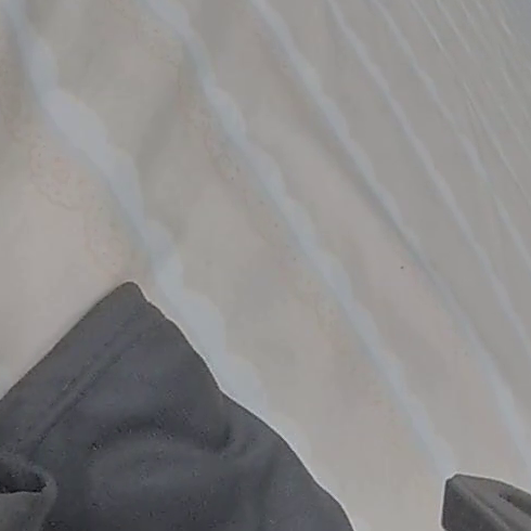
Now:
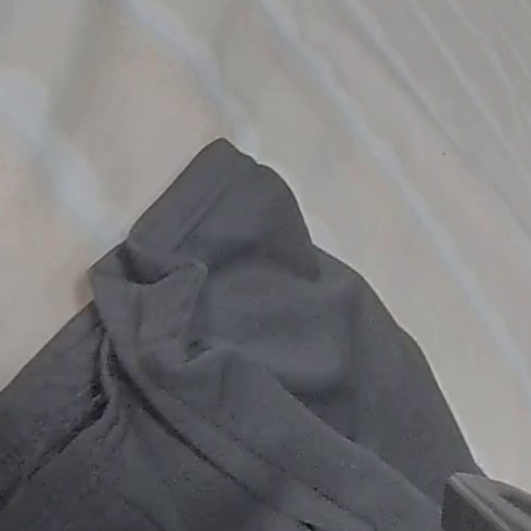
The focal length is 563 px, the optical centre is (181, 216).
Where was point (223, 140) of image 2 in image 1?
[129, 284]
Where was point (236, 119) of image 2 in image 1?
[155, 247]
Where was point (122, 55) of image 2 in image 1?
[23, 173]
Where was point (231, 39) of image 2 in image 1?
[162, 147]
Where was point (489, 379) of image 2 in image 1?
[429, 519]
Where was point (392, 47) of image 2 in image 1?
[357, 144]
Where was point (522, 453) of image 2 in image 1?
out of view
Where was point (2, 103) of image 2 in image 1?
out of view
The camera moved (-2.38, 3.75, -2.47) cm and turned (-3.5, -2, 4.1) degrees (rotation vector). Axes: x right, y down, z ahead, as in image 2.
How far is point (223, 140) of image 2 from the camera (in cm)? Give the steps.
In image 1: (129, 284)
Lens distortion: small
With the camera's turn undone = (129, 284) rotated by (3.5, 2, -4.1) degrees = (153, 252)
Shift in y = 252 - 140 = 112 px
Pixels from centre = 252 - 216 = 36 px
Depth = (focal length * move down - pixels from centre * move ahead) / shift = (563 * 3.75 - 36 * (-2.47)) / 112 = (2111.25 - (-88.92)) / 112 = 2200.17 / 112 = 19.6 cm
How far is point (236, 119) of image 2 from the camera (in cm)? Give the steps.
In image 1: (155, 247)
Lens distortion: small
With the camera's turn undone = (155, 247) rotated by (3.5, 2, -4.1) degrees = (176, 214)
Shift in y = 214 - 119 = 95 px
Pixels from centre = 214 - 216 = -2 px
Depth = (focal length * move down - pixels from centre * move ahead) / shift = (563 * 3.75 - (-2) * (-2.47)) / 95 = (2111.25 - 4.94) / 95 = 2106.31 / 95 = 22.2 cm
